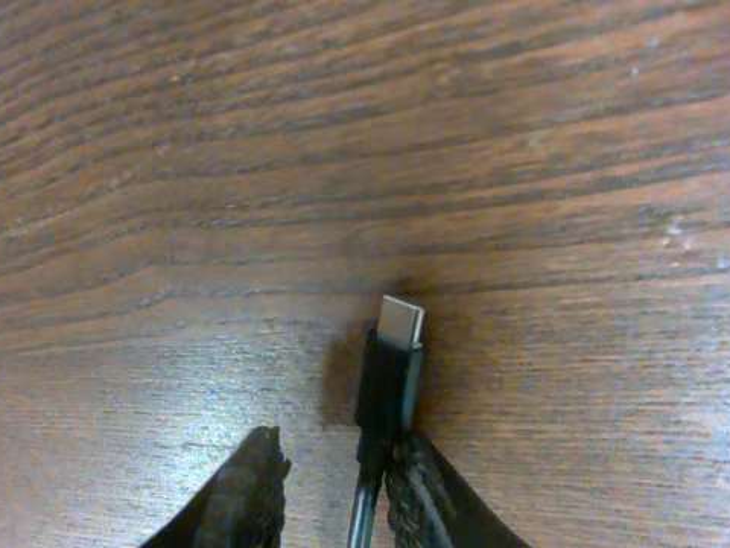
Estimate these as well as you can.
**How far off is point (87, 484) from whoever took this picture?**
141 mm

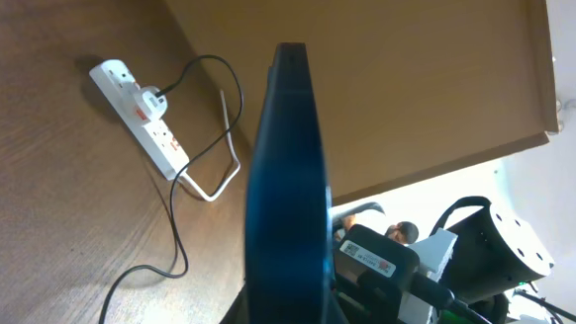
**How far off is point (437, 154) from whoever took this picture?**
903 mm

